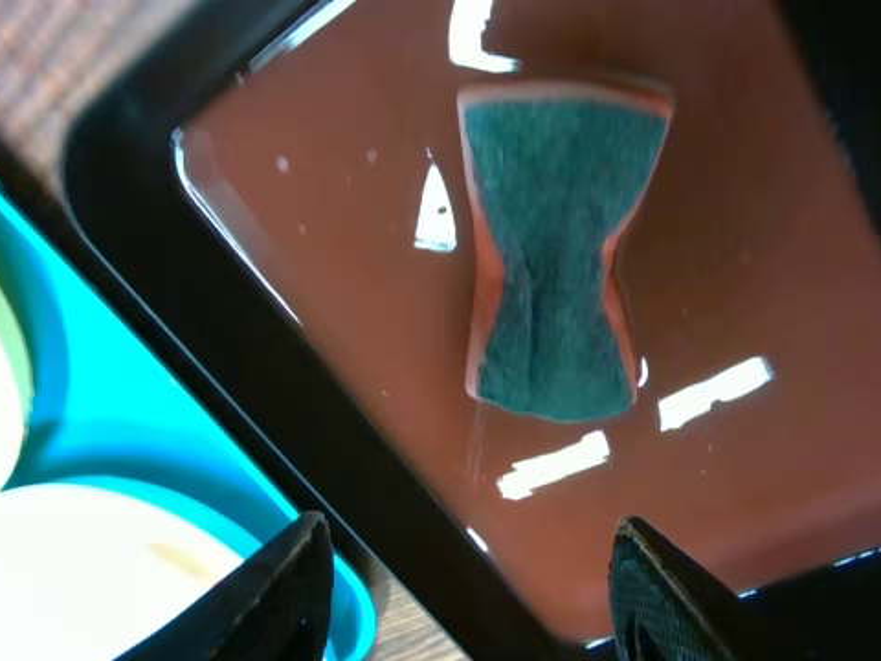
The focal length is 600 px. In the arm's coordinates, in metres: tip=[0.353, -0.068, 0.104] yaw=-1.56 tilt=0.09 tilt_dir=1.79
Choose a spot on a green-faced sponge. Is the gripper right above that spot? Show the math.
Green-faced sponge: at (557, 276)
Spot straight below the gripper: (495, 335)
Gap right in the picture: about 0.016 m
Gap up in the picture: about 0.018 m
Picture right, in the arm's axes = (cos(yaw), sin(yaw)) = (cos(-1.56), sin(-1.56)) = (0.011, -1.000)
Picture up, in the arm's axes = (-sin(yaw), cos(yaw)) = (1.000, 0.011)
Move = gap right * picture right + gap up * picture up = 0.016 * (0.011, -1.000) + 0.018 * (1.000, 0.011) = (0.018, -0.016) m
New position = tip + move = (0.353, -0.068) + (0.018, -0.016) = (0.371, -0.084) m
Length of the move = sqrt(0.018^2 + (-0.016)^2) = 0.024 m
Lined up (within 0.02 m)? 0.024 >= 0.02, so no
